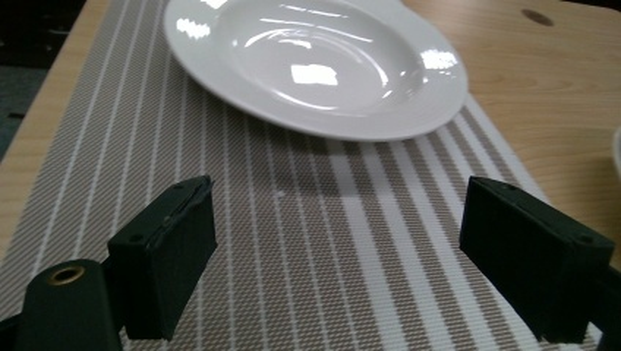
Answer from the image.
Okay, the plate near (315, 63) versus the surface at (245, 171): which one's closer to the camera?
the surface at (245, 171)
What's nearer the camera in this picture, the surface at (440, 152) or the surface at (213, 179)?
The surface at (213, 179) is closest.
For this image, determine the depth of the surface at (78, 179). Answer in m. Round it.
Depth: 0.16 m.
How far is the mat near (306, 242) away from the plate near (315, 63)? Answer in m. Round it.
Best guess: 0.15 m.
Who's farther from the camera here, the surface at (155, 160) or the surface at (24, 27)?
The surface at (24, 27) lies farther out.
